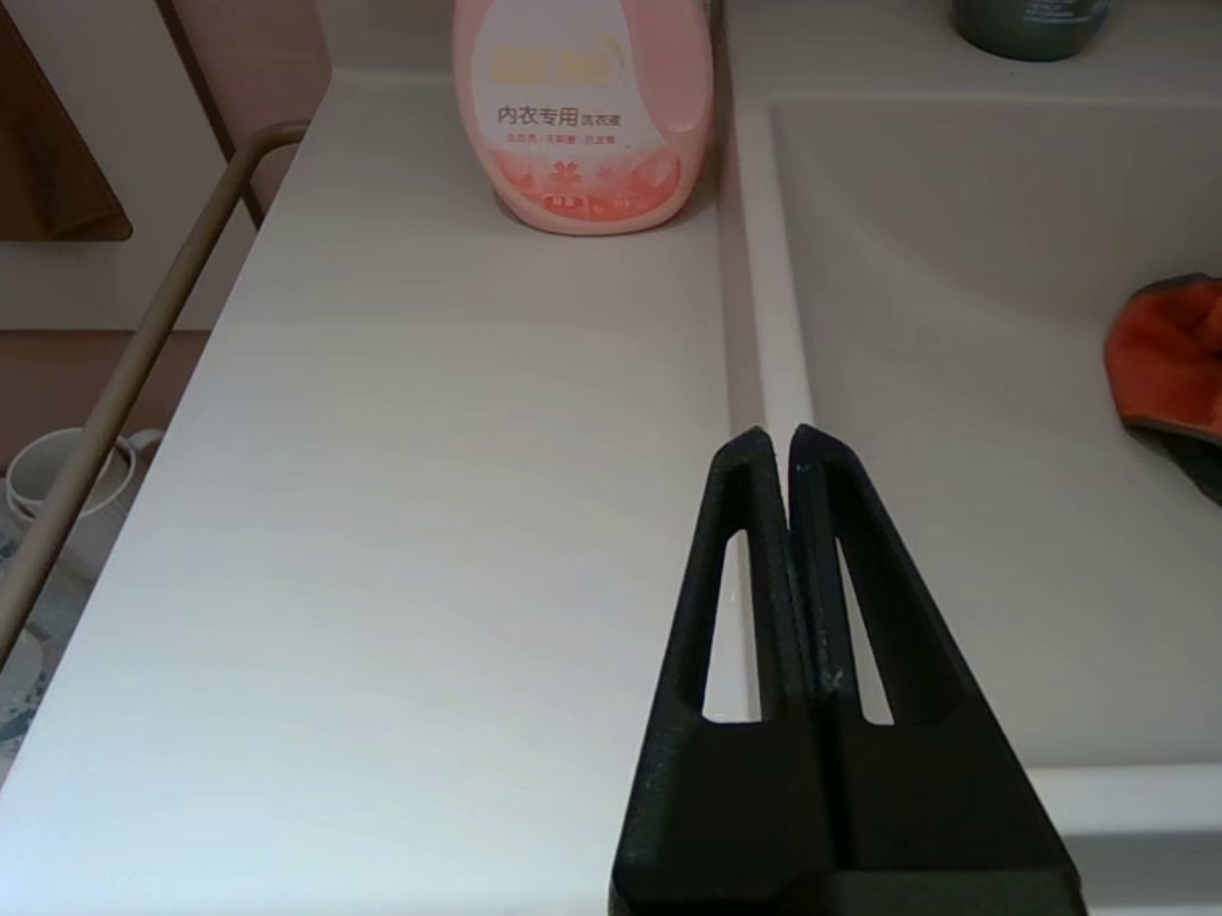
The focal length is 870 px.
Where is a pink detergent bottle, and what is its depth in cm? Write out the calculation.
Position in the image: (585, 72)
Opposite edges: (462, 117), (710, 117)
Apparent size = 710 - 462 = 248 px
Actual size ≈ 11.5 cm
Distance = focal length × actual size / apparent size = 870 × 11.5 / 248 = 40.3 cm
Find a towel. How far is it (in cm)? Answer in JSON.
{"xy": [1214, 408], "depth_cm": 42.6}
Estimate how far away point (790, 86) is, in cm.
43.9
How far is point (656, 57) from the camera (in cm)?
38.3
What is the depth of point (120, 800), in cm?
28.0
